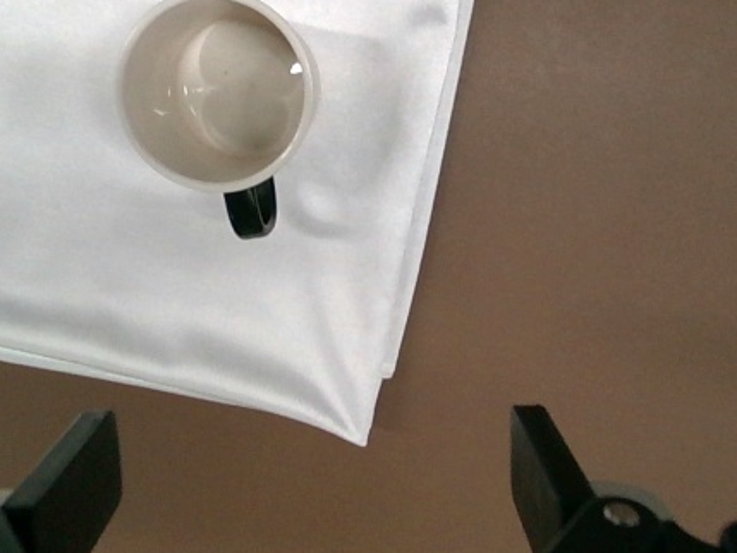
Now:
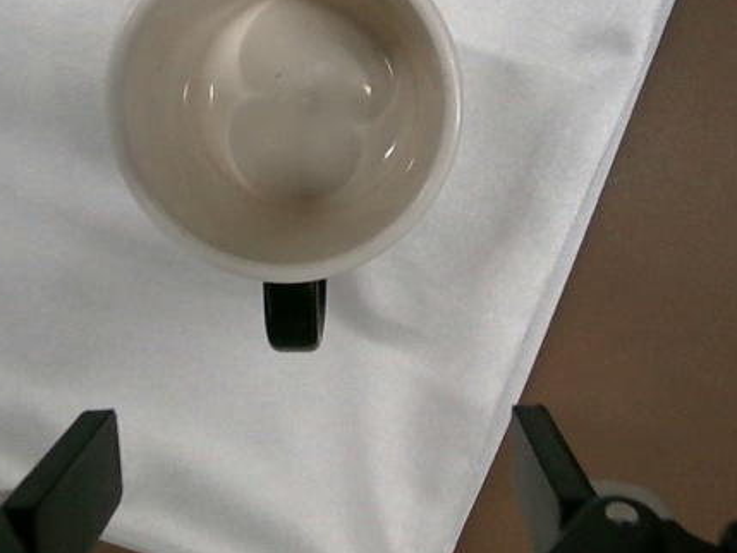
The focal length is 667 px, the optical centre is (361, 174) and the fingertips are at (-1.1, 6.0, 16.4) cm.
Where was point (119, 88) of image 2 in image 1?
[125, 96]
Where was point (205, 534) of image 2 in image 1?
[229, 376]
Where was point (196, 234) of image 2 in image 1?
[186, 175]
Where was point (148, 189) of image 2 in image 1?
[154, 155]
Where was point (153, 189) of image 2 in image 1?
[157, 155]
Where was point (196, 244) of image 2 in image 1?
[187, 180]
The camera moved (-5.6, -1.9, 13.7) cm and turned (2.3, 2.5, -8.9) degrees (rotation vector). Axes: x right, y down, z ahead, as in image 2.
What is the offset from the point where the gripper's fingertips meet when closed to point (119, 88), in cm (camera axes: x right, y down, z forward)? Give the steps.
In image 1: (125, 96)
Lens distortion: small
Corrected for the turn = (125, 96) rotated by (-2.3, -2.5, 8.9) degrees = (106, 84)
Shift in x = 106 - 119 = -13 px
Pixels from centre = 106 - 361 = -255 px
Depth = (focal length * move right - pixels from centre * move ahead) / shift = (667 * (-5.6) - (-255) * 13.7) / (-13) = (-3735.2 - (-3493.5)) / (-13) = -241.7 / (-13) = 18.6 cm
Right of the camera = (x - centre x) * depth / focal length = (119 - 361) * 18.6 / 667 = -6.7 cm
Down from the camera = (y - centre y) * depth / focal length = (88 - 174) * 18.6 / 667 = -2.4 cm
From the fingertips = (right, down, depth) - fingertips = (-6.7, -2.4, 18.6) - (-1.1, 6.0, 16.4) = (-5.6, -8.4, 2.2) cm
Would the fingertips close on that exact spot? no
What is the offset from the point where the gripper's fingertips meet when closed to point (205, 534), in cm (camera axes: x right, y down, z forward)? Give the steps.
In image 1: (229, 376)
Lens distortion: small
Corrected for the turn = (229, 376) rotated by (-2.3, -2.5, 8.9) degrees = (164, 382)
Shift in y = 382 - 534 = -152 px
Pixels from centre = 382 - 174 = 208 px
Depth = (focal length * move down - pixels from centre * move ahead) / shift = (667 * (-1.9) - 208 * 13.7) / (-152) = (-1267.3 - 2849.6) / (-152) = -4116.9 / (-152) = 27.1 cm
Right of the camera ~ -6.4 cm
Down from the camera ~ 14.8 cm
From the fingertips = (right, down, depth) - fingertips = (-6.4, 14.8, 27.1) - (-1.1, 6.0, 16.4) = (-5.3, 8.8, 10.7) cm
Would the fingertips close on that exact spot? no
